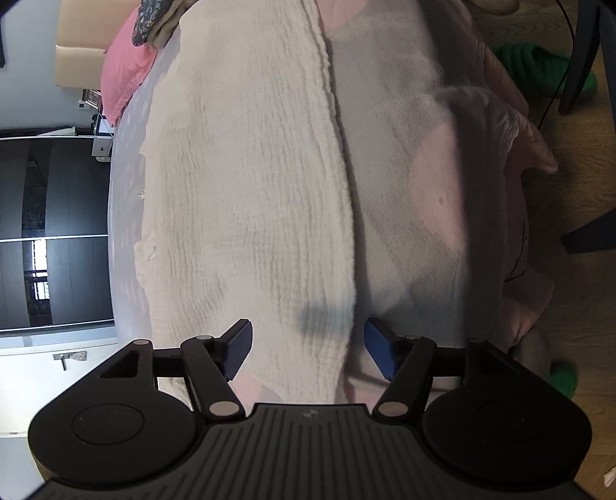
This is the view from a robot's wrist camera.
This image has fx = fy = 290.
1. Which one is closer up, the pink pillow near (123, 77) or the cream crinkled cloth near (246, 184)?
In the depth comparison of the pink pillow near (123, 77) and the cream crinkled cloth near (246, 184), the closer one is the cream crinkled cloth.
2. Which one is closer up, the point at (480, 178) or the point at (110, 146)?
In the depth comparison of the point at (480, 178) and the point at (110, 146), the closer one is the point at (480, 178).
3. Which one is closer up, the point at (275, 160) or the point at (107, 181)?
In the depth comparison of the point at (275, 160) and the point at (107, 181), the closer one is the point at (275, 160).
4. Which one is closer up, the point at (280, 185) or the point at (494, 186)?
In the depth comparison of the point at (280, 185) and the point at (494, 186), the closer one is the point at (494, 186).
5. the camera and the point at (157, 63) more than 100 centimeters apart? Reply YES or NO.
NO.
